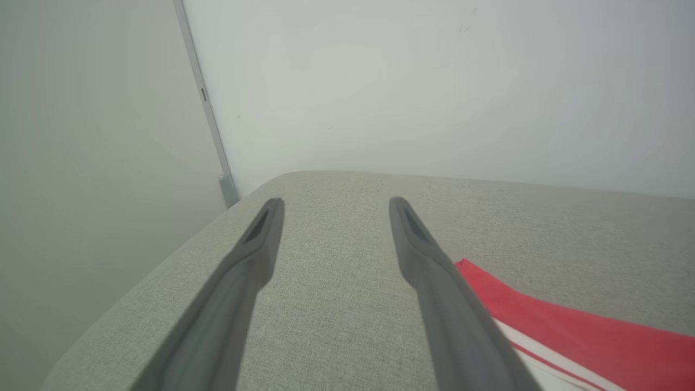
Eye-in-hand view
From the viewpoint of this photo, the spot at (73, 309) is 541 millimeters away.
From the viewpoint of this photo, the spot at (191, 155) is 800 millimeters away.
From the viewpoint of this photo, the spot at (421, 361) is 209 millimeters away.
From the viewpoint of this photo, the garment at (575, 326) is 209 millimeters away.
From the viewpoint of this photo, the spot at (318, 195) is 470 millimeters away.
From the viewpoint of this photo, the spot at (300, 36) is 652 millimeters away.
